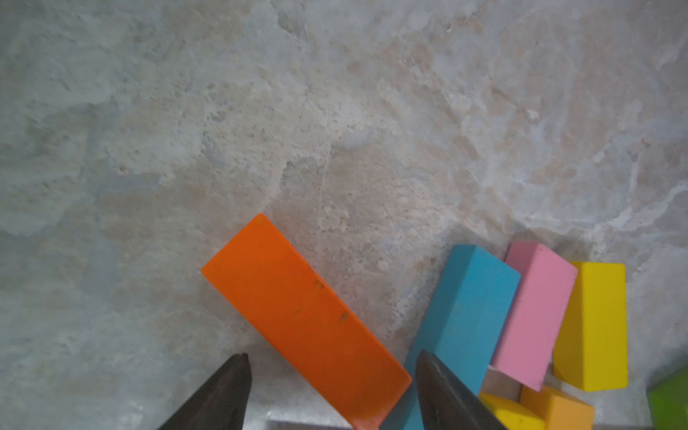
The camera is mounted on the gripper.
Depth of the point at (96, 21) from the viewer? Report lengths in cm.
8.7 cm.
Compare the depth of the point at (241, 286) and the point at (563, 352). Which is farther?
The point at (563, 352).
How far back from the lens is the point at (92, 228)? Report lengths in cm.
8.4 cm.
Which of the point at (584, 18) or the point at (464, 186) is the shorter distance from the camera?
The point at (464, 186).
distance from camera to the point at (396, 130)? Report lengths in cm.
11.1 cm.
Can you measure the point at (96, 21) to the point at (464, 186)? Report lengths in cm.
16.2 cm.
